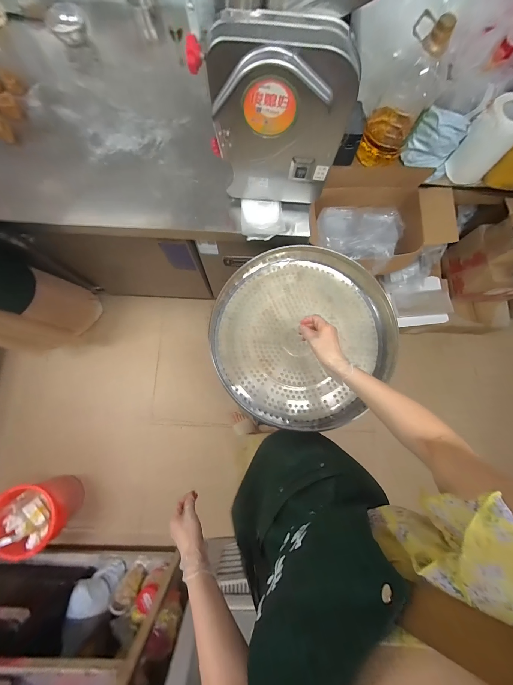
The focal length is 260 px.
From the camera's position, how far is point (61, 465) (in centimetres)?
156.0

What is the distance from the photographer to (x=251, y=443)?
1.02 meters

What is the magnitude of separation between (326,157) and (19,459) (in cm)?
199.7

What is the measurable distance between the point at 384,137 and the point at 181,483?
1677mm

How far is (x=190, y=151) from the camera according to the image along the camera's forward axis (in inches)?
29.36

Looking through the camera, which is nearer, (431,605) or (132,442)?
(431,605)

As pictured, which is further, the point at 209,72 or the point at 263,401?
the point at 263,401

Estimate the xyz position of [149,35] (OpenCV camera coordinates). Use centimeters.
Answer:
(-35.4, -101.2, 84.8)

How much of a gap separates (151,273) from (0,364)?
0.91 m

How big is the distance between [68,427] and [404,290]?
6.676 ft

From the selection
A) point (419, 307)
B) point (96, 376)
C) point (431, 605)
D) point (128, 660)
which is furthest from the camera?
point (96, 376)

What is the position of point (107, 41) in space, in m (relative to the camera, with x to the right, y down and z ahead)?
(-0.500, -1.006, 0.858)

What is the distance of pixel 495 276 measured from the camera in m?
1.10

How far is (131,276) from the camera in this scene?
4.639 feet

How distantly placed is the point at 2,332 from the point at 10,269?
0.43 metres

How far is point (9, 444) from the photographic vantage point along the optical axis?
1.39 meters

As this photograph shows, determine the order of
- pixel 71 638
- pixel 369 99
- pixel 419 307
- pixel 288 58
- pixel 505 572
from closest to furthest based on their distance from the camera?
pixel 505 572, pixel 288 58, pixel 369 99, pixel 71 638, pixel 419 307

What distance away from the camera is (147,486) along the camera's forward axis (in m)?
1.29

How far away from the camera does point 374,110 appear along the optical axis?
2.678 ft

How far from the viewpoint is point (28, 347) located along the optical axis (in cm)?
126.4

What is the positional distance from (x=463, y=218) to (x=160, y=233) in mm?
1318

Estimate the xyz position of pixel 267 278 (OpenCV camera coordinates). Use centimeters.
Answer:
(3.3, -19.8, 79.8)

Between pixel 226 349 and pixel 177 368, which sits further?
pixel 177 368
